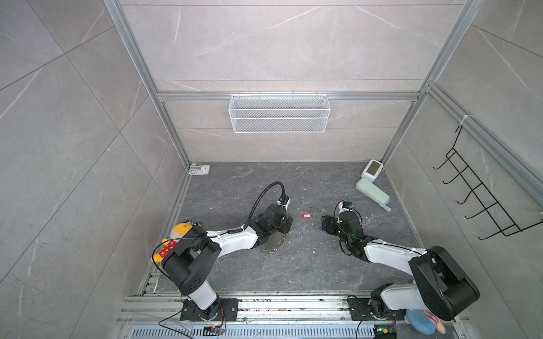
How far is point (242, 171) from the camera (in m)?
1.193
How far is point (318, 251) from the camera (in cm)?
89.6
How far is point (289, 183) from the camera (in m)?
1.136
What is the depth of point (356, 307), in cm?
74.9
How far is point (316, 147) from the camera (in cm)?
119.7
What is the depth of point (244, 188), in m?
1.116
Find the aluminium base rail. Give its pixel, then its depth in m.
(322, 317), 0.741 m
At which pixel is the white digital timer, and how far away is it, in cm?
(372, 170), 114.2 cm
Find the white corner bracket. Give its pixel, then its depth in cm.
(195, 169), 117.7 cm
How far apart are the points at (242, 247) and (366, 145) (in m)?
0.944
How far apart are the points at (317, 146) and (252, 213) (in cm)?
68.6
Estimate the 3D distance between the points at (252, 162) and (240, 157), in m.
0.080
